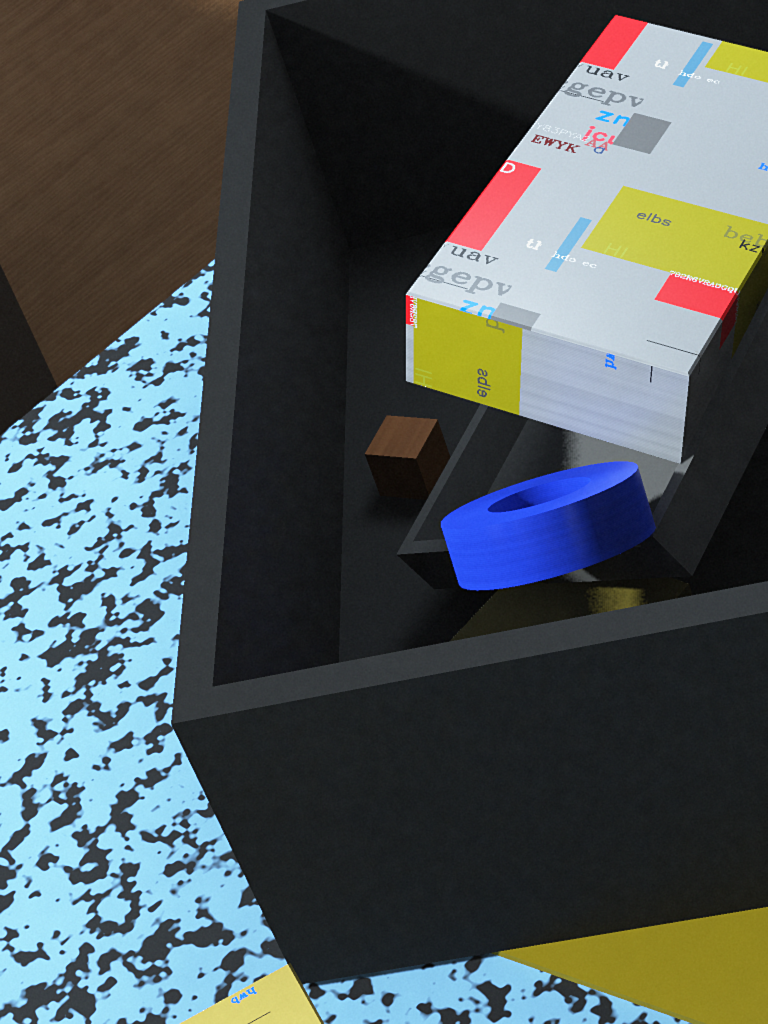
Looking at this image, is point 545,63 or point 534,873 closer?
point 534,873

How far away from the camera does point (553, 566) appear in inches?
28.28

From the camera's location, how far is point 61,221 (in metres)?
2.567

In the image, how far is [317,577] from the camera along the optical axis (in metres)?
0.848

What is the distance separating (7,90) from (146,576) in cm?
196.4

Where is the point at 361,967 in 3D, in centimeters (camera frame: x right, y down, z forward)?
(-0.7, 13.7, 75.5)

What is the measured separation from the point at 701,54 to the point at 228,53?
191.5 centimetres

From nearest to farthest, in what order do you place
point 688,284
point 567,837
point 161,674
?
point 567,837, point 688,284, point 161,674

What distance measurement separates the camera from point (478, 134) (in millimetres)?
993

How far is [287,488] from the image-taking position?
830 millimetres

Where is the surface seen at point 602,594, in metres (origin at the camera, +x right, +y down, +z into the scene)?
(0.070, 0.026, 0.798)

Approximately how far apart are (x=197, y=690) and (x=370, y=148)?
36.6 centimetres

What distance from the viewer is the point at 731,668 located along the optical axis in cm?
66.8

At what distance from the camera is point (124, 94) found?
271.9cm

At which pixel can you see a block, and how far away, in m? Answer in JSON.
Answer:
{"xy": [407, 457], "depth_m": 0.891}

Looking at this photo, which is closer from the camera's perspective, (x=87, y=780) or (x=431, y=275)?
(x=431, y=275)

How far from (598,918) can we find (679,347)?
171 millimetres

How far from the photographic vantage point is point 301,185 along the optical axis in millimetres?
956
